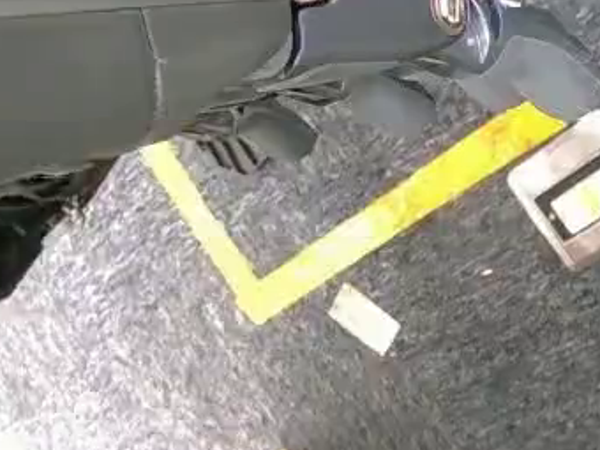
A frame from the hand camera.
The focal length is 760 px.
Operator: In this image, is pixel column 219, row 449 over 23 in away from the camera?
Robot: yes
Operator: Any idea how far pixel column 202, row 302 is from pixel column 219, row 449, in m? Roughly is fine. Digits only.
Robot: 0.24
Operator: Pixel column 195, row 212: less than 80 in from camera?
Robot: yes
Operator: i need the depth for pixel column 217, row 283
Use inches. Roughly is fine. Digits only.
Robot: 40
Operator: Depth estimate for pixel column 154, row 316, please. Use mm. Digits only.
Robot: 1099
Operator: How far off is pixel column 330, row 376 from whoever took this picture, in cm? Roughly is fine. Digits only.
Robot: 94
